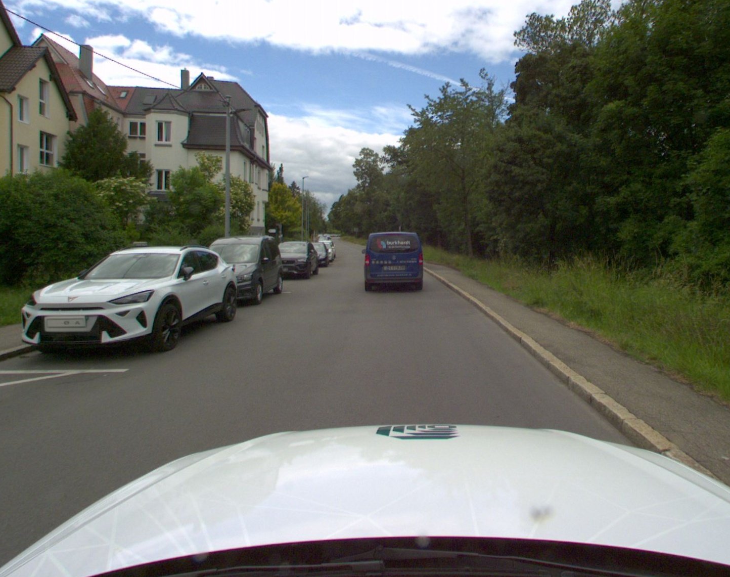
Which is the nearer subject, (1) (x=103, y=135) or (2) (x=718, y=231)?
(2) (x=718, y=231)

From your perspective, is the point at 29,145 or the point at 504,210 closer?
the point at 504,210

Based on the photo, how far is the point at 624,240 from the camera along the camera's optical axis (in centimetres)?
1630

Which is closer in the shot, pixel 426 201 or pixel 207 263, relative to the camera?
pixel 207 263

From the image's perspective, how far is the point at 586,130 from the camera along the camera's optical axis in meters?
20.3

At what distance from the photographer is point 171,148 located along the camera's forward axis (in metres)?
40.8

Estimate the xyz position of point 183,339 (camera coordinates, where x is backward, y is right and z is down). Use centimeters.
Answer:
(-677, -232, 63)

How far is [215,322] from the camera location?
26.6 ft

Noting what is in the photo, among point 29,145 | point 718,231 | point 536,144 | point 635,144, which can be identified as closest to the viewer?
point 718,231

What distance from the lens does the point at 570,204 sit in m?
19.3

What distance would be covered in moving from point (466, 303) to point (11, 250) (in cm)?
1299

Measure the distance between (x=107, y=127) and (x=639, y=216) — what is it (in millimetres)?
32084

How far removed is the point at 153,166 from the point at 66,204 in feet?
80.0

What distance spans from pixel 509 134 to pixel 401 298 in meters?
12.0

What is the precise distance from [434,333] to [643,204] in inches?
507

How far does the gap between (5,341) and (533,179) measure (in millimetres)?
17609

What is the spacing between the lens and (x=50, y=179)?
13837mm

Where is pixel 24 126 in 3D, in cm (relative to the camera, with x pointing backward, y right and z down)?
(-2954, -1943, -932)

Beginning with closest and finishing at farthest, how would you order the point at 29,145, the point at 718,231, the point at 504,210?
the point at 718,231, the point at 504,210, the point at 29,145

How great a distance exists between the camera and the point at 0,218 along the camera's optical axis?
46.8 feet

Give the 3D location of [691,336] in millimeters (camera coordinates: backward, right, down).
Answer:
(-5365, 3763, 544)

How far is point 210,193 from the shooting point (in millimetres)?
30654

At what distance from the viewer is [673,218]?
1468 centimetres
